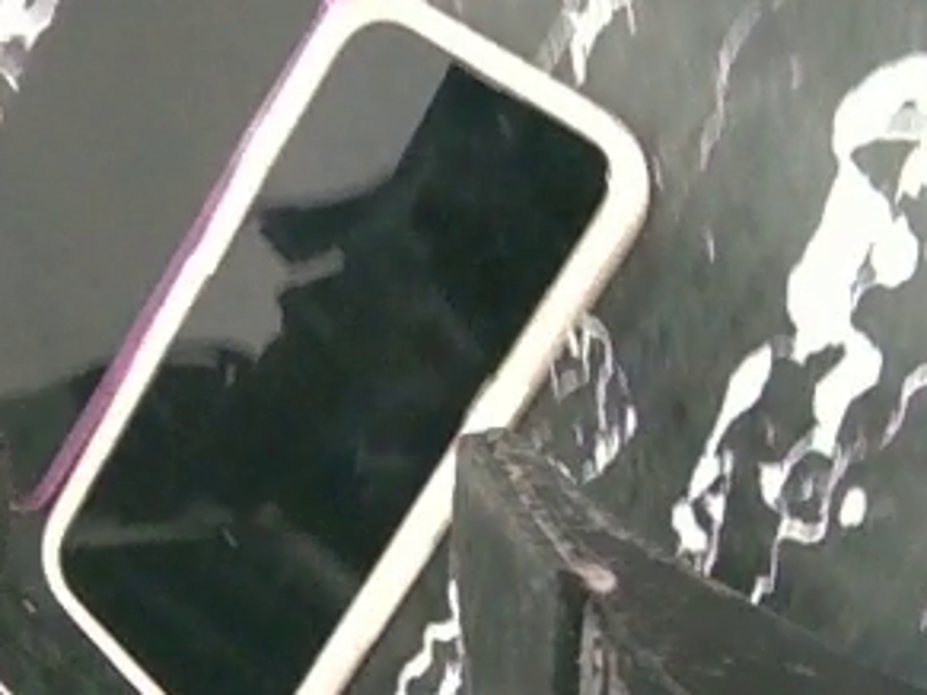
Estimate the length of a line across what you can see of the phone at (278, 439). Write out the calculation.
Real size: about 15.3 cm
Edge pixels: (127, 677), (520, 61)
Size in the image = sqrt((520 - 127)^2 + (677 - 61)^2) = 731 px
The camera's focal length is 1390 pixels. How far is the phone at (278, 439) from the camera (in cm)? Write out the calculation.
Distance = focal length * real size / size in the image = 1390 * 15.3 / 731 = 29.1 cm
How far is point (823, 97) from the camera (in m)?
0.241
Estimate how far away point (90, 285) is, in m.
0.319
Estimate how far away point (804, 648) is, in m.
0.087
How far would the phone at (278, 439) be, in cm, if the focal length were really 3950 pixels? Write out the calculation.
Distance = focal length * real size / size in the image = 3950 * 15.3 / 731 = 82.7 cm
